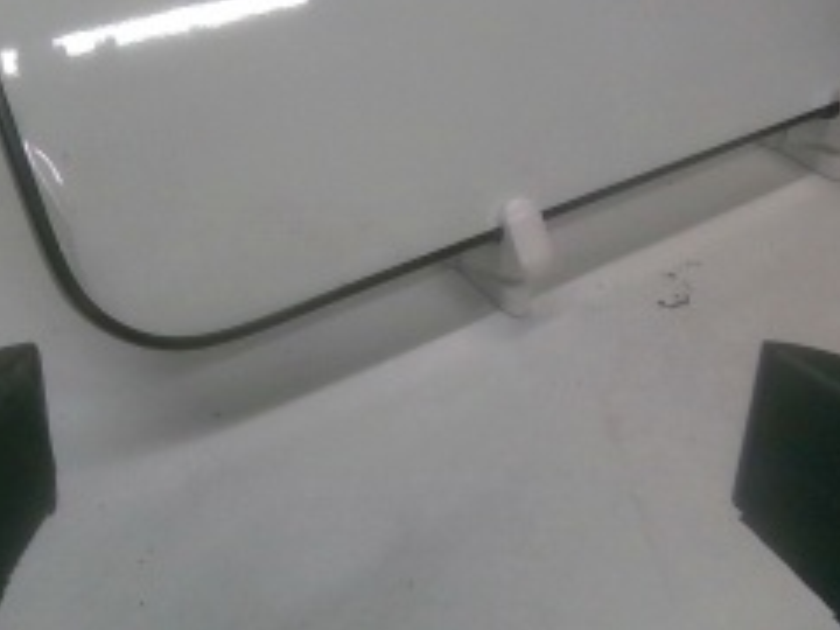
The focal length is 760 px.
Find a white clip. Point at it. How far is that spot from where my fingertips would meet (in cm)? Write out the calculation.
Where the fingertips would meet: at (383, 376), depth ≈ 11.4 cm
White clip: at (505, 264), depth ≈ 22.0 cm
Ahead = object depth - fingertip depth = 22.0 - 11.4 = 10.6 cm
Right of the fingertips ≈ 4.4 cm
Down from the fingertips ≈ -2.5 cm
Total distance = √(ahead² + right² + down²) = √(10.6² + 4.4² + (-2.5)²) = 11.7 cm
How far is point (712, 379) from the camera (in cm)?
21.7
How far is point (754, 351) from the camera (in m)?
0.226
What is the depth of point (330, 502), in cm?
18.1
